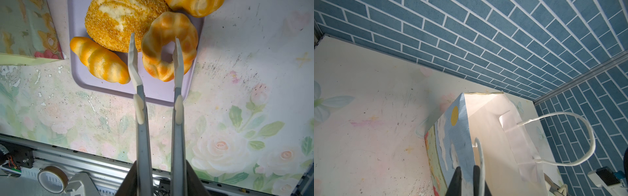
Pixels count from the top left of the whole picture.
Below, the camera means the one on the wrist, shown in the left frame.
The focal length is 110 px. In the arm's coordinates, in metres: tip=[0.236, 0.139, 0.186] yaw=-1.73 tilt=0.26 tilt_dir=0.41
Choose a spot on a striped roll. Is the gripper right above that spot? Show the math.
Striped roll: at (100, 60)
Where the gripper would land: (168, 107)
Error right in the image ≈ -0.127 m
Error up in the image ≈ 0.092 m
Image right, in the arm's axes = (cos(yaw), sin(yaw)) = (cos(-1.73), sin(-1.73)) = (-0.159, -0.987)
Image up, in the arm's axes = (-sin(yaw), cos(yaw)) = (0.987, -0.159)
Move = error right × image right + error up × image up = -0.127 × (-0.159, -0.987) + 0.092 × (0.987, -0.159) = (0.111, 0.111) m
New position = tip + move = (0.236, 0.139) + (0.111, 0.111) = (0.347, 0.250) m
Distance to move = √(0.111² + 0.111²) = 0.157 m
Lined up (within 0.02 m)? 0.157 ≥ 0.02, so no
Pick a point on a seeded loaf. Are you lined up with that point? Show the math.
Seeded loaf: at (112, 30)
Where the gripper would land: (168, 107)
Error right in the image ≈ -0.095 m
Error up in the image ≈ 0.135 m
Image right, in the arm's axes = (cos(yaw), sin(yaw)) = (cos(-1.73), sin(-1.73)) = (-0.159, -0.987)
Image up, in the arm's axes = (-sin(yaw), cos(yaw)) = (0.987, -0.159)
Move = error right × image right + error up × image up = -0.095 × (-0.159, -0.987) + 0.135 × (0.987, -0.159) = (0.148, 0.072) m
New position = tip + move = (0.236, 0.139) + (0.148, 0.072) = (0.384, 0.211) m
Distance to move = √(0.148² + 0.072²) = 0.165 m
Lined up (within 0.02 m)? 0.165 ≥ 0.02, so no
